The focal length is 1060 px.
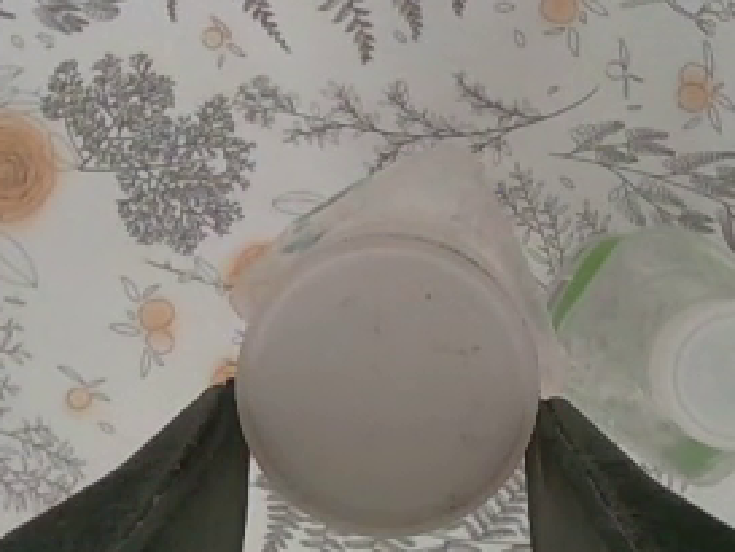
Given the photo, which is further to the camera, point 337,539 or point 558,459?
point 337,539

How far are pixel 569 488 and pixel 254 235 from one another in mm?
287

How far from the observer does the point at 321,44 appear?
1.262 feet

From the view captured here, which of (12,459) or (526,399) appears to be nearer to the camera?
(526,399)

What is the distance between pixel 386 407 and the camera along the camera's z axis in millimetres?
135

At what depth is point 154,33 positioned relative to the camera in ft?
1.272

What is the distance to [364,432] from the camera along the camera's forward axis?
0.446 ft

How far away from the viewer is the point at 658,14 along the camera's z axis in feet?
1.242

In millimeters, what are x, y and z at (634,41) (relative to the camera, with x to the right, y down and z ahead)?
(96, -85, 379)

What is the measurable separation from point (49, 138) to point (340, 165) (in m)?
0.107

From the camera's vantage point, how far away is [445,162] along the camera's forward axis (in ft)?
1.252

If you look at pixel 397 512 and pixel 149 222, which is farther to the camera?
pixel 149 222

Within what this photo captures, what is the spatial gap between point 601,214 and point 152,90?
0.556 feet

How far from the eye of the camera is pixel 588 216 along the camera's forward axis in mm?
382

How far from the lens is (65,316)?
1.282ft

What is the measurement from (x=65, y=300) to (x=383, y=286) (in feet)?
0.921

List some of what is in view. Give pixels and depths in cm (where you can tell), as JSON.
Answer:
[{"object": "green bottle", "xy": [690, 359], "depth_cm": 22.2}, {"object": "upright clear bottle", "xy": [391, 340]}]

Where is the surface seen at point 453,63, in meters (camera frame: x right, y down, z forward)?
(0.031, -0.077, 0.382)
